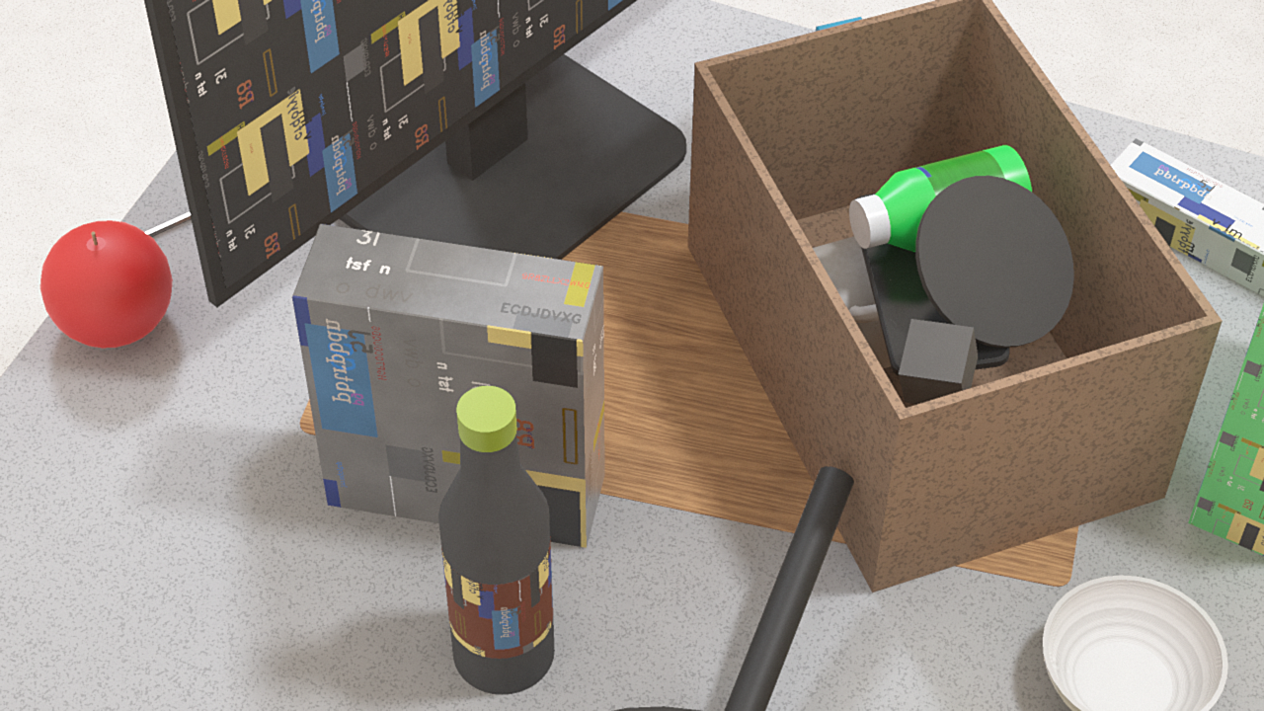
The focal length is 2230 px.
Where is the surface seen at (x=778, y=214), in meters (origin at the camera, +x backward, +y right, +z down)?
(-1.310, 0.086, -0.083)

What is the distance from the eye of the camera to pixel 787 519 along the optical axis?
1.372 m

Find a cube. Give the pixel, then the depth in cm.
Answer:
(936,360), 126.3 cm

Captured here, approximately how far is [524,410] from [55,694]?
32.1cm

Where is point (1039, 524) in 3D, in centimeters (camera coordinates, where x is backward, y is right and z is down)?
(-135.2, 24.7, 10.3)

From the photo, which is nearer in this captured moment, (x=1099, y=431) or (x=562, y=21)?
(x=1099, y=431)

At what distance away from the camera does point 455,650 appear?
50.60 inches

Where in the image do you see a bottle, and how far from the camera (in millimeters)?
[496,553], 1185 millimeters

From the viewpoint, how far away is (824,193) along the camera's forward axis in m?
1.517

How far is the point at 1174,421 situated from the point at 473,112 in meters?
0.497

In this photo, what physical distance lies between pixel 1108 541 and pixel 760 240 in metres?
0.282

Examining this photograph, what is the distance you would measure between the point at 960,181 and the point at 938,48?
6.39 inches

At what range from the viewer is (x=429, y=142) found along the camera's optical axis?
1457 millimetres

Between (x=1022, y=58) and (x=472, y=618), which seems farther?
(x=1022, y=58)

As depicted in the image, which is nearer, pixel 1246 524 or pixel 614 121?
pixel 1246 524

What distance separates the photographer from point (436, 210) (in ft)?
4.996

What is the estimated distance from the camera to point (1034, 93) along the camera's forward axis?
4.556ft

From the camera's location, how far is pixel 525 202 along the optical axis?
1528mm

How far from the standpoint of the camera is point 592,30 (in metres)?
1.536
